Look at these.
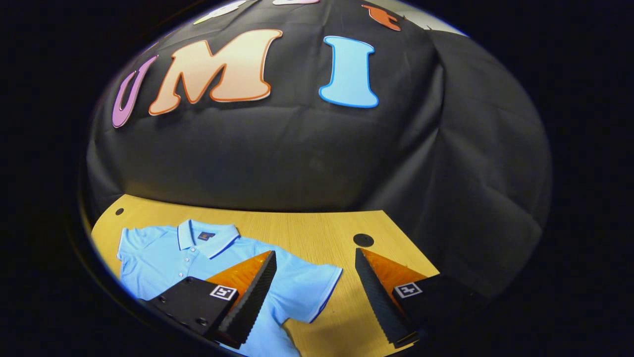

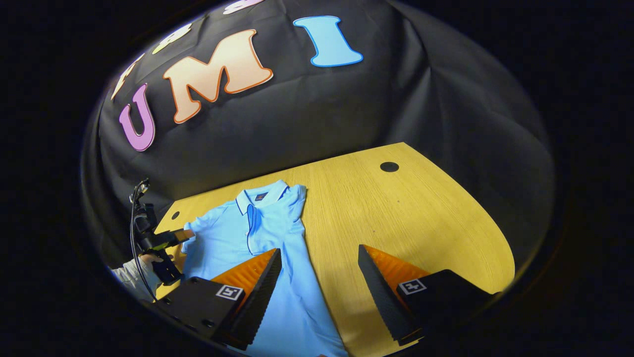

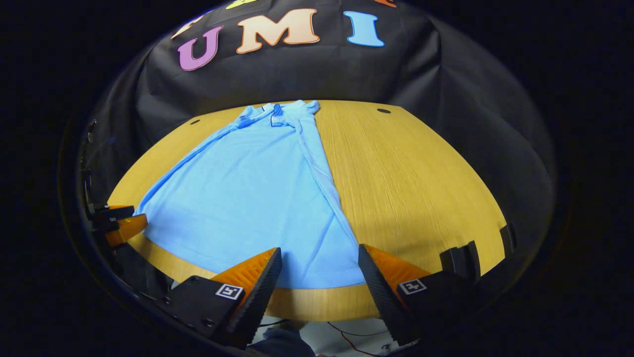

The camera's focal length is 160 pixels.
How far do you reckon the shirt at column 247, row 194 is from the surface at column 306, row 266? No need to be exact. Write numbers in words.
Fourteen centimetres.
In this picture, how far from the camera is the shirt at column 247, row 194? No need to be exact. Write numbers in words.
Twenty-one centimetres.
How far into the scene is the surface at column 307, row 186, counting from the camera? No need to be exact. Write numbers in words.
Twenty-two centimetres.
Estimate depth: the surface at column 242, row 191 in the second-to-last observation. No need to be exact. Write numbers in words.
Forty-six centimetres.
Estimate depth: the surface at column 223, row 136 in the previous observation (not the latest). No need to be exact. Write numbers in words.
Forty-two centimetres.
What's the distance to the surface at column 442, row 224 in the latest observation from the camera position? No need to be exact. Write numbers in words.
Seventeen centimetres.
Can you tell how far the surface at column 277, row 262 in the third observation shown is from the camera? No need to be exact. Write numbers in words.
Twelve centimetres.
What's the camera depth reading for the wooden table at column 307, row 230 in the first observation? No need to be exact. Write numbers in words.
Thirty-seven centimetres.
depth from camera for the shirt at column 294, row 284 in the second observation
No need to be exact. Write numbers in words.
Twenty centimetres.
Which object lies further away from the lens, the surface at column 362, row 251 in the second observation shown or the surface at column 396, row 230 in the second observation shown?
The surface at column 396, row 230 in the second observation shown.
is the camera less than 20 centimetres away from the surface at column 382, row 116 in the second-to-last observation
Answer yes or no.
No.
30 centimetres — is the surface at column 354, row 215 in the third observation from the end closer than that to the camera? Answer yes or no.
No.
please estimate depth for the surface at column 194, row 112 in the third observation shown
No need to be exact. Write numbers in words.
Fifty-four centimetres.
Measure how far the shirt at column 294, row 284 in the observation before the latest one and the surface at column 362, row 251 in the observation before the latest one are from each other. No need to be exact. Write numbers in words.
Fifteen centimetres.
